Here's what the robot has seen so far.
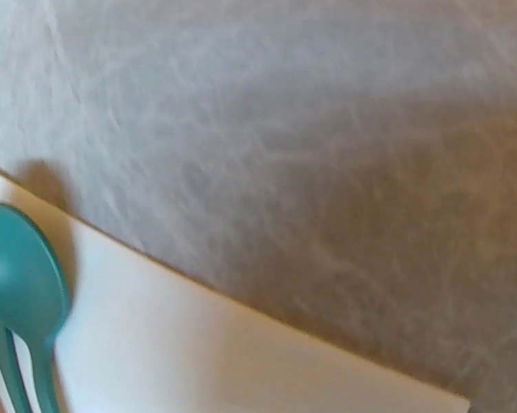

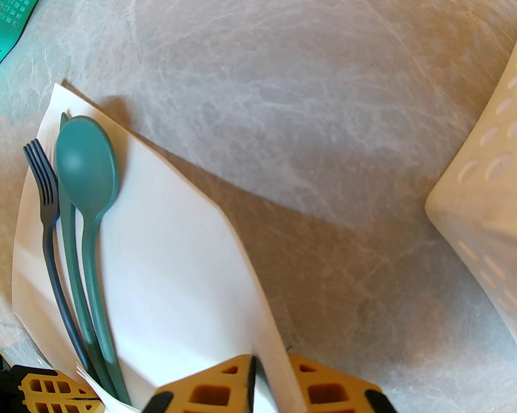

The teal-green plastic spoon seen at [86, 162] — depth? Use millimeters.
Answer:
94 mm
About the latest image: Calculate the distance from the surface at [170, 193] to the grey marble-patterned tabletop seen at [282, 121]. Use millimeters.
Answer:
48 mm
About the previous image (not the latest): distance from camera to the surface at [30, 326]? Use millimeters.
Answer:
125 mm
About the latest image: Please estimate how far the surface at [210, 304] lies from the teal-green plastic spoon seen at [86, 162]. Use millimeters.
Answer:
79 mm
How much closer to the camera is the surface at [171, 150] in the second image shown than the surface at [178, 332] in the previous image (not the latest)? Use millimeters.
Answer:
21 mm
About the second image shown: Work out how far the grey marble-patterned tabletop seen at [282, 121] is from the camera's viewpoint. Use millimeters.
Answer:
88 mm
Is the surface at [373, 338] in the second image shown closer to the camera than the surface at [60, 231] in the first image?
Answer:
yes
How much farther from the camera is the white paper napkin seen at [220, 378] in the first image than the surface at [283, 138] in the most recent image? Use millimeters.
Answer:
27 mm
